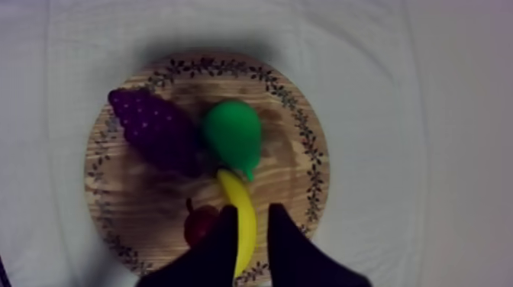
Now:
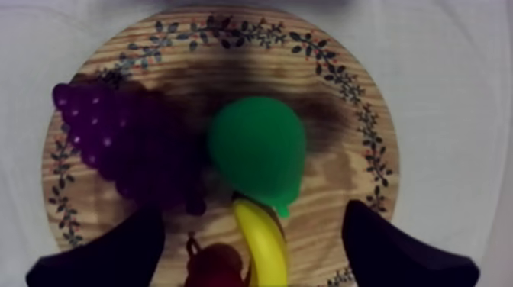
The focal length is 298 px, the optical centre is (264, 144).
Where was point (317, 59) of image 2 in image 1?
[266, 82]
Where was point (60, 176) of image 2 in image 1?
[100, 156]
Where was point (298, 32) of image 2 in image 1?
[253, 66]
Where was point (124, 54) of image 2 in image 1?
[151, 78]
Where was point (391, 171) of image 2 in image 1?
[322, 153]
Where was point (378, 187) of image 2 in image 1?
[314, 164]
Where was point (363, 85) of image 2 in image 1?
[296, 97]
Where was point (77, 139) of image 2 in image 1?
[126, 121]
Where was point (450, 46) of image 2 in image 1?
[361, 70]
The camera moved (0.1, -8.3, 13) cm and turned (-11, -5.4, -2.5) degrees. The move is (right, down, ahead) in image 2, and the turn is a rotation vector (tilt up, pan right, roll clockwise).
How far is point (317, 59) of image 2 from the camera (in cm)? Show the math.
Same point in image 1: (266, 82)
Lens distortion: small
With the camera's turn undone = (266, 82) rotated by (11, 5.4, 2.5) degrees = (299, 19)
Parallax in y = 19 - 59 = -40 px
Pixels from centre = 19 - 144 = -125 px
Depth = (focal length * move down - pixels from centre * move ahead) / parallax = (298 * (-8.3) - (-125) * 13) / (-40) = (-2473.4 - (-1625)) / (-40) = -848.4 / (-40) = 21.2 cm
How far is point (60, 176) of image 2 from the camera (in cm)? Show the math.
Same point in image 1: (100, 156)
Lens distortion: too large to triangulate
Depth by eye ≈ 20.2 cm
